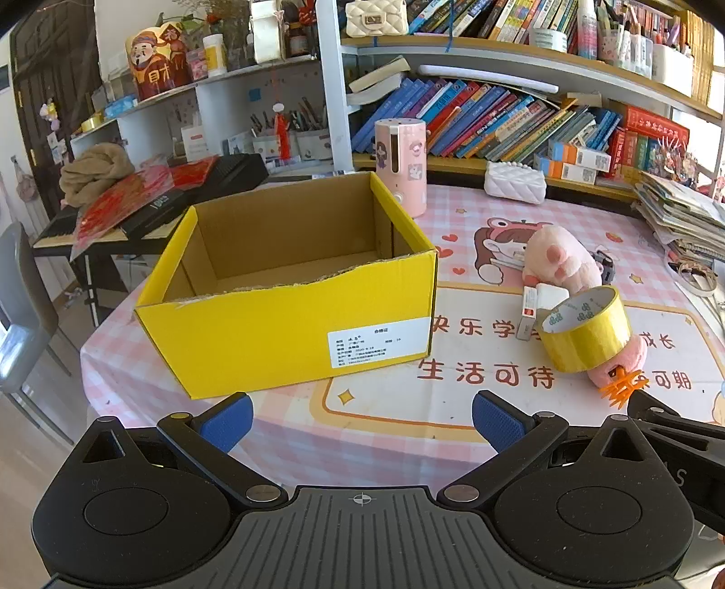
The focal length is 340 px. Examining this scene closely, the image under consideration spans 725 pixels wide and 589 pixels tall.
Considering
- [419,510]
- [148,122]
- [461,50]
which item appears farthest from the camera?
[148,122]

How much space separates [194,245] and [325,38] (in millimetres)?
514

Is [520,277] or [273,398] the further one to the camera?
[520,277]

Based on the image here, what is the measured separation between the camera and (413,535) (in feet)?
0.159

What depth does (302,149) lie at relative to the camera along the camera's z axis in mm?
853

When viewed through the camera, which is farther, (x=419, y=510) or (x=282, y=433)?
(x=282, y=433)

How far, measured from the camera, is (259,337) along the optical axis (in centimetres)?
25.6

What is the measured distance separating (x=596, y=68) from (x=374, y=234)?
59.5 cm

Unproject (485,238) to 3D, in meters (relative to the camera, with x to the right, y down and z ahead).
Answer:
(0.186, -0.114, 0.488)

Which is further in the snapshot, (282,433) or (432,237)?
(432,237)

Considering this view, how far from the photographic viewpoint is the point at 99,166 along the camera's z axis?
79.0 cm

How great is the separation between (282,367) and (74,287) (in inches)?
105.02

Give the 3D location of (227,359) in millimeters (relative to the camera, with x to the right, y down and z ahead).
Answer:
(-114, 39, 264)

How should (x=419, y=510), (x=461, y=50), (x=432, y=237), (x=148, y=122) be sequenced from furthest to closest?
(x=148, y=122), (x=461, y=50), (x=432, y=237), (x=419, y=510)

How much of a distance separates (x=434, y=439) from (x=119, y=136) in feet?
4.359

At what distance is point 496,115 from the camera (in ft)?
2.008

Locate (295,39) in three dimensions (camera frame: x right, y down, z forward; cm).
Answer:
(-16.4, -64.2, 58.9)

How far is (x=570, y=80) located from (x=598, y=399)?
843 millimetres

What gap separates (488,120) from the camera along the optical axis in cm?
62.5

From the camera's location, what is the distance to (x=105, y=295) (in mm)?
1464

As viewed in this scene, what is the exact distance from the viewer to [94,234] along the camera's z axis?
24.87 inches

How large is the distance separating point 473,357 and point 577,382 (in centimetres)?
11.0

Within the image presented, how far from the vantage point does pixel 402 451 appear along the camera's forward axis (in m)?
0.247
